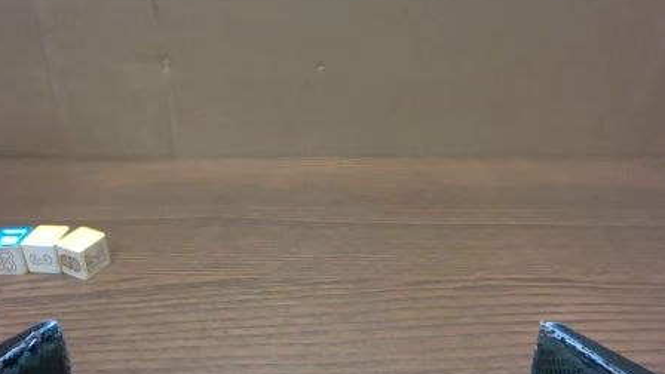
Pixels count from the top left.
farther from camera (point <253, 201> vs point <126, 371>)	Point <253, 201>
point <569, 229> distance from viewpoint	19.1 inches
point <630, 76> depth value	23.5 inches
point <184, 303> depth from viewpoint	14.7 inches
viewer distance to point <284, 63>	22.5 inches
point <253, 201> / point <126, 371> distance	9.5 inches
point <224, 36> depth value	21.8 inches
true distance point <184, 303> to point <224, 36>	12.7 inches
